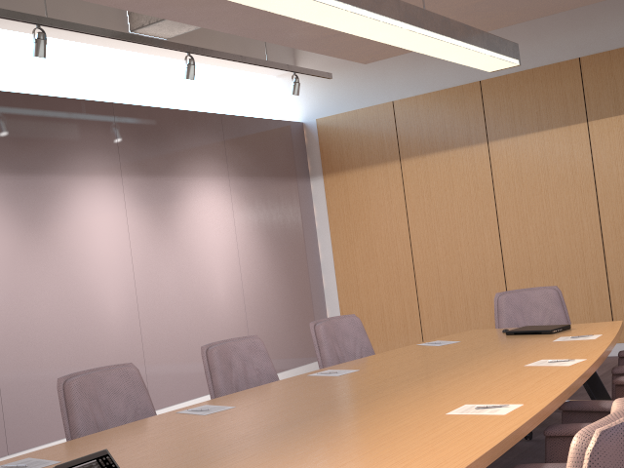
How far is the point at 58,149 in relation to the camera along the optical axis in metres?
7.55

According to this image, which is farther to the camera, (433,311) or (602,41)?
(433,311)

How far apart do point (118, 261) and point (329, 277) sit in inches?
130

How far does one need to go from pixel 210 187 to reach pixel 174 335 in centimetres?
166

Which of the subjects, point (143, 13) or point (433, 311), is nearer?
point (143, 13)

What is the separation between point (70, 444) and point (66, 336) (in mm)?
4086

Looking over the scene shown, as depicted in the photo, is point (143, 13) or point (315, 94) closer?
point (143, 13)

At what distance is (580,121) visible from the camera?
8.76 metres

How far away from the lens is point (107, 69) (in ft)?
28.2

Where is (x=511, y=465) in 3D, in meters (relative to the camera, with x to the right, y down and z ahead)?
(1.18, 1.37, 5.08)

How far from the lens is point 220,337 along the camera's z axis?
8.97m

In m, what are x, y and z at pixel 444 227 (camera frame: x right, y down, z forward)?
(1.48, -0.07, 9.68)

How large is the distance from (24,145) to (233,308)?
292 centimetres

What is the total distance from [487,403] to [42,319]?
493cm

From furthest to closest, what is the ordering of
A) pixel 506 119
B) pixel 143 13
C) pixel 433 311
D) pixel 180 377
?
pixel 433 311 > pixel 506 119 > pixel 180 377 > pixel 143 13

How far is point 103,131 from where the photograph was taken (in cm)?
800

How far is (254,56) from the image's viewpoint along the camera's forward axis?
10060mm

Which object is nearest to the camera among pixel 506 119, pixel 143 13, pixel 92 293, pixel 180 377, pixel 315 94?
pixel 143 13

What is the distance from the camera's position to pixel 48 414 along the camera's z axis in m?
7.12

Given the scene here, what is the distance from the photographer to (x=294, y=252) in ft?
33.6

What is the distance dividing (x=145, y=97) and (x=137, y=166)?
102 centimetres

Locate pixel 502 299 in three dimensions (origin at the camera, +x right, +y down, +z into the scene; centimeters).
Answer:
(137, 47, 617)

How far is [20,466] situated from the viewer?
310 cm
